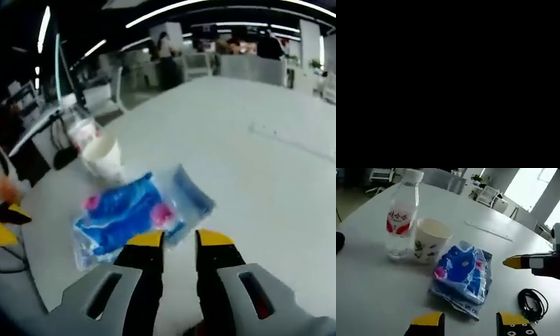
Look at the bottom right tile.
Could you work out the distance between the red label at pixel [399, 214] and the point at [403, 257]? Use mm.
Measured in 3D, the distance from the red label at pixel [399, 214] to the point at [403, 257] is 104 mm.
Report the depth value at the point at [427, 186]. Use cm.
The depth of the point at [427, 186] is 88.3 cm.
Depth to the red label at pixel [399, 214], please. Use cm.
The red label at pixel [399, 214] appears at a camera distance of 19.1 cm.
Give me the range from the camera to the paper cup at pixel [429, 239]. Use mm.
The distance from the camera to the paper cup at pixel [429, 239] is 223 mm.
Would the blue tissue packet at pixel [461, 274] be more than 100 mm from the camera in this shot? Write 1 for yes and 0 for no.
1
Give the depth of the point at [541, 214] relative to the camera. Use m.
The estimated depth of the point at [541, 214] from the camera is 2.427 m.
